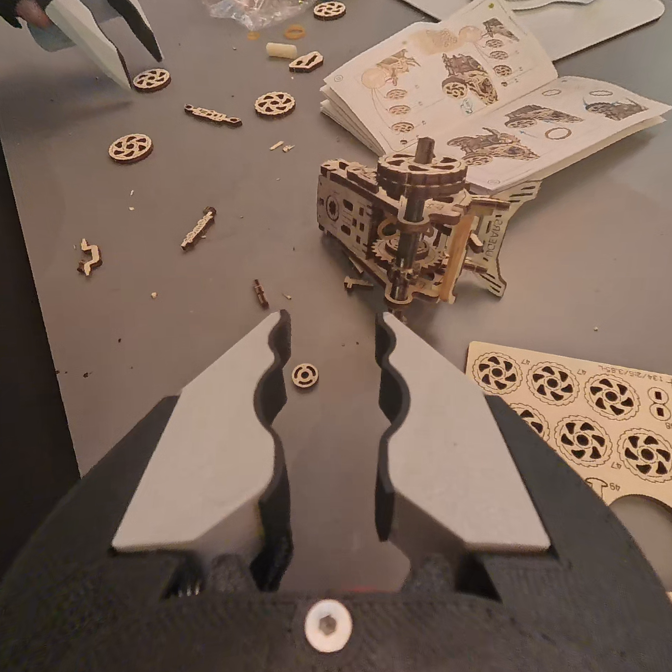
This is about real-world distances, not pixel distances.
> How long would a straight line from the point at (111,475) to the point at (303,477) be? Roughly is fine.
About 0.11 metres
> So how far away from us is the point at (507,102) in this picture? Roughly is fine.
About 0.30 metres
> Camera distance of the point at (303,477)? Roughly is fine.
About 0.17 metres
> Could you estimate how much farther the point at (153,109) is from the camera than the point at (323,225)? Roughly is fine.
About 0.11 metres
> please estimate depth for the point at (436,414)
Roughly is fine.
About 0.09 metres
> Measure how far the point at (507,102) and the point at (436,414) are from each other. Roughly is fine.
About 0.31 metres
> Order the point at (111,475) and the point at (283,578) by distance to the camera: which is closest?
The point at (111,475)
